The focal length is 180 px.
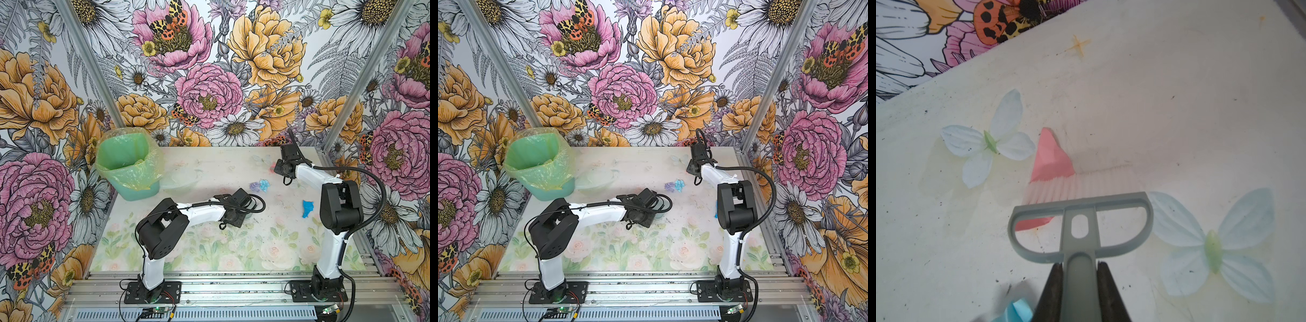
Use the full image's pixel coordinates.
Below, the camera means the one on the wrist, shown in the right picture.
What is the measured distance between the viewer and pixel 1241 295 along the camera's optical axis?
149 mm

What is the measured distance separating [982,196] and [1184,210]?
202 millimetres

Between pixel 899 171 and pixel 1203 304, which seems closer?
pixel 1203 304

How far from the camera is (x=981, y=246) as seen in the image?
6.84 inches

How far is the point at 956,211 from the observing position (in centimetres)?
18.4

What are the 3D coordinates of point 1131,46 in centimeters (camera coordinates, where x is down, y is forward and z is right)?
(-12.0, 21.1, 4.4)

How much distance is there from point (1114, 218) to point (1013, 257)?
104 millimetres

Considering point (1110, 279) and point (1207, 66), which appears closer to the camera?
point (1110, 279)

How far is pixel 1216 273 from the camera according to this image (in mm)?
154

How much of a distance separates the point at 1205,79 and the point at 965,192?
27.5 cm

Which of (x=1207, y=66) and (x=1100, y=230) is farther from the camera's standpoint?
(x=1207, y=66)

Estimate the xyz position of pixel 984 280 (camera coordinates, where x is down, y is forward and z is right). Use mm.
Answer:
(110, 166, -105)

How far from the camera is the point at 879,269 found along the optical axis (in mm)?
176

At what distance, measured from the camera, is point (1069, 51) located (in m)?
0.217

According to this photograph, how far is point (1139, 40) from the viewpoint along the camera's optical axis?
0.212 meters

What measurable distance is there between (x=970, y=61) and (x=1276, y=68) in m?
0.336

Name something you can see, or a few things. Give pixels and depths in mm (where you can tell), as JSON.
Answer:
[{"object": "flat pink paper scrap", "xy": [1051, 158], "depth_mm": 185}, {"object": "bristles", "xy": [1078, 184]}]

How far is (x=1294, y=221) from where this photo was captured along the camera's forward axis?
0.522ft
